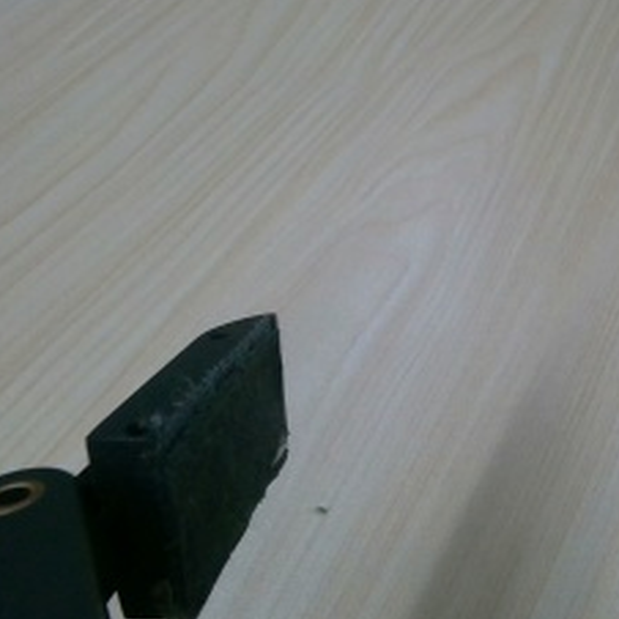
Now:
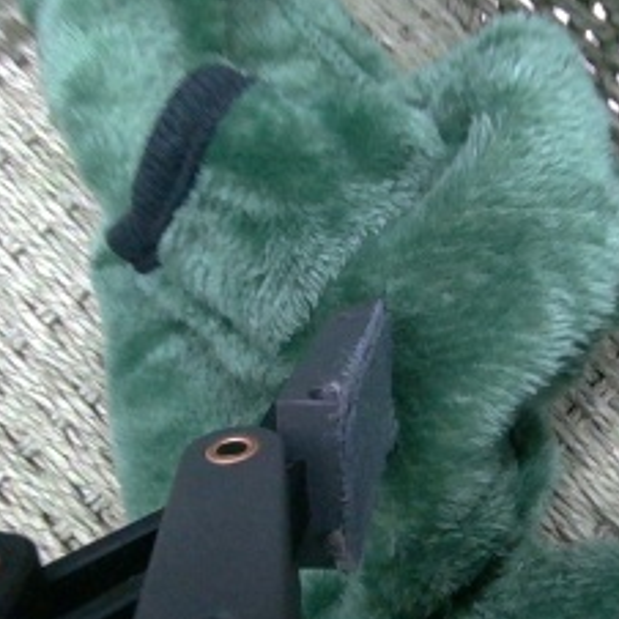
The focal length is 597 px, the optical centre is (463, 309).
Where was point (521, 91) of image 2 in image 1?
out of view
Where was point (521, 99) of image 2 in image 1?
out of view
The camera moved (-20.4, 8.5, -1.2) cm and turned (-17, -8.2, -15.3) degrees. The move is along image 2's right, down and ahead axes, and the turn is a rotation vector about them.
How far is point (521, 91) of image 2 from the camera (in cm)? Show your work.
In image 1: out of view, so can't triangulate
Estimated depth ≈ 9.6 cm
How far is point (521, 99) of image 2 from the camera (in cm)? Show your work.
In image 1: out of view, so can't triangulate
Estimated depth ≈ 9.5 cm
